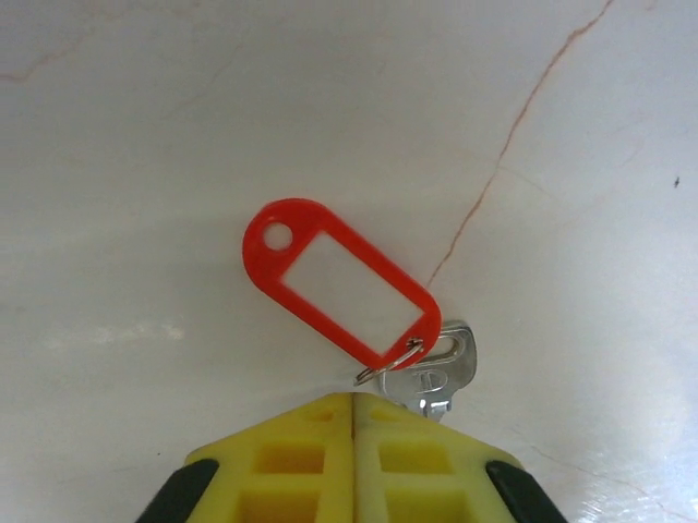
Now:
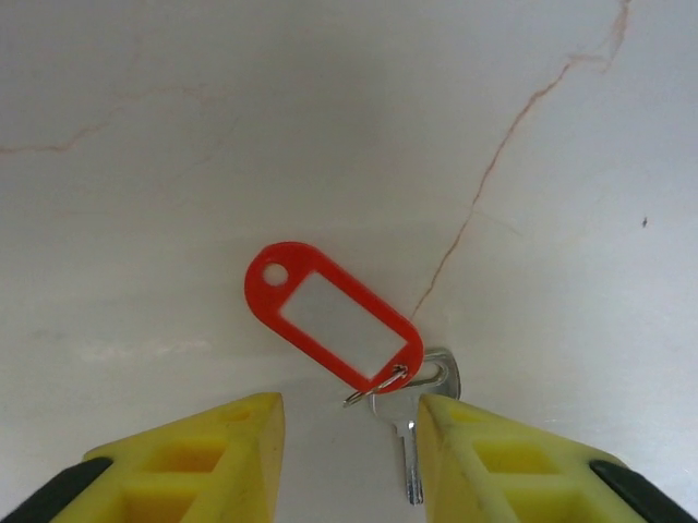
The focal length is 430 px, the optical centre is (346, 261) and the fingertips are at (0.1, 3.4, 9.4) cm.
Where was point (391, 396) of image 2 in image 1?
[404, 373]
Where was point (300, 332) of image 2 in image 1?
[305, 303]
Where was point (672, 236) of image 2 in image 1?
out of view
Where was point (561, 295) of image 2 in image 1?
[586, 261]
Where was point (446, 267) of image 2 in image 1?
[467, 229]
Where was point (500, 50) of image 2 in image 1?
out of view
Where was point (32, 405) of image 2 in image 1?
out of view
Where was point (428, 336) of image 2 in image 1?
[445, 306]
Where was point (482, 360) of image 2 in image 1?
[501, 332]
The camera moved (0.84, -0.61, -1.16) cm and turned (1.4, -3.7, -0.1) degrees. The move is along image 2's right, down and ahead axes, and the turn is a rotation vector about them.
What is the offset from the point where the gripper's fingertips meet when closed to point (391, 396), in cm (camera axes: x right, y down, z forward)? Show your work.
Match in image 1: (404, 373)
Lens distortion: small
Corrected for the turn = (404, 373) rotated by (-1.4, 3.7, 0.1) degrees = (433, 386)
Parallax in x = 433 - 391 = 42 px
Pixels from centre = 433 - 346 = 87 px
Depth = (focal length · move right - pixels from centre · move ahead) / parallax = (430 · 0.84 - 87 · (-1.16)) / 42 = (361.2 - (-100.92)) / 42 = 462.12 / 42 = 11.0 cm
Right of the camera = (x - centre x) · depth / focal length = (391 - 346) · 11.0 / 430 = 1.2 cm
Down from the camera = (y - centre y) · depth / focal length = (396 - 261) · 11.0 / 430 = 3.5 cm
From the fingertips = (right, down, depth) - fingertips = (1.2, 3.5, 11.0) - (0.1, 3.4, 9.4) = (1.1, 0.1, 1.6) cm
Between the fingers? maybe
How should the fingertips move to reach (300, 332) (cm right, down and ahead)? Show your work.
Match in image 1: (305, 303)
Lens distortion: small
Corrected for the turn = (305, 303) rotated by (-1.4, 3.7, 0.1) degrees = (333, 313)
Parallax in x = 333 - 300 = 33 px
Pixels from centre = 333 - 346 = -13 px
Depth = (focal length · move right - pixels from centre · move ahead) / parallax = (430 · 0.84 - (-13) · (-1.16)) / 33 = (361.2 - 15.08) / 33 = 346.12 / 33 = 10.5 cm
Right of the camera = (x - centre x) · depth / focal length = (300 - 346) · 10.5 / 430 = -1.1 cm
Down from the camera = (y - centre y) · depth / focal length = (332 - 261) · 10.5 / 430 = 1.7 cm
From the fingertips = (right, down, depth) - fingertips = (-1.1, 1.7, 10.5) - (0.1, 3.4, 9.4) = (-1.2, -1.7, 1.1) cm
Between the fingers? no
